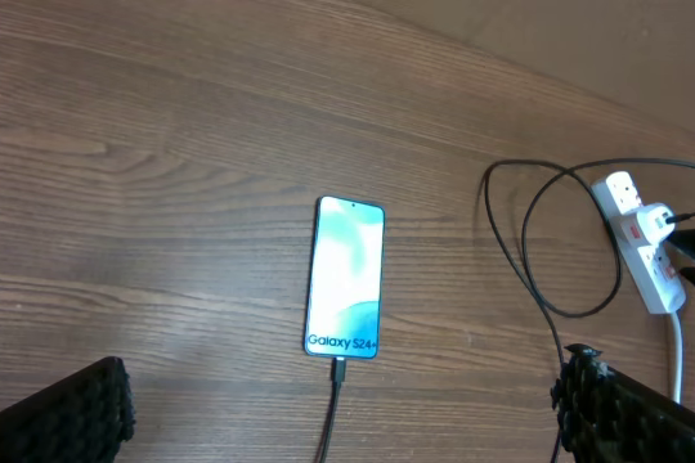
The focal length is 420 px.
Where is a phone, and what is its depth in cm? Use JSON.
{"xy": [346, 275], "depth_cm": 42.0}
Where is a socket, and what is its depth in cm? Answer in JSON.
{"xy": [640, 245], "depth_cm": 56.1}
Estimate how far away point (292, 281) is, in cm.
40.6
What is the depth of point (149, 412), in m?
0.336
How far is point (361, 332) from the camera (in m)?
0.411
